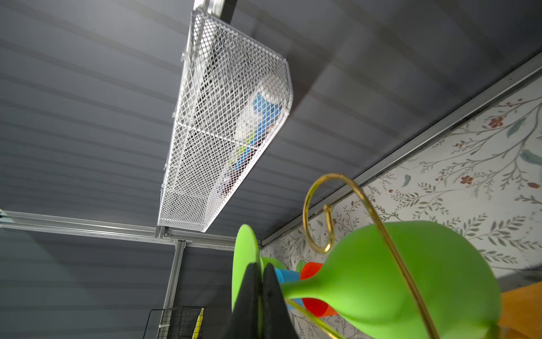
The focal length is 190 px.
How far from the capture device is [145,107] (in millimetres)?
338

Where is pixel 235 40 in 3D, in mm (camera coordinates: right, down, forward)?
(-30, -138, 224)

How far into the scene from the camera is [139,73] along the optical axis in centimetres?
29.1

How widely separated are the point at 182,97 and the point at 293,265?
0.664 metres

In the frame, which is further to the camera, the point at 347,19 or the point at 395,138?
the point at 395,138

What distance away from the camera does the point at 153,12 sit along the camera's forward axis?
0.767ft

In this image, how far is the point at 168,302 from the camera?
27.52 inches

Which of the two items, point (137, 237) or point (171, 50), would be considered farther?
point (137, 237)

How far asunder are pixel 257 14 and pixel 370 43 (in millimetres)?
165

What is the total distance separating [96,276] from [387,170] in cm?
96.4

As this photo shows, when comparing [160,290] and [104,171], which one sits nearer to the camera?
[104,171]

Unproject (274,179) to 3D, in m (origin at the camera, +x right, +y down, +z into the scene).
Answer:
(0.038, 0.038, 0.540)

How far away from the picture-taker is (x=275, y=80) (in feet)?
0.674

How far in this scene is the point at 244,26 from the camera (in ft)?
0.821

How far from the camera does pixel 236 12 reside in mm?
238

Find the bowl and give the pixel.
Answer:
(395,278)

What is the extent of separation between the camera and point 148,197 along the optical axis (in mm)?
587

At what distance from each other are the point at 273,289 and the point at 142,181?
557mm
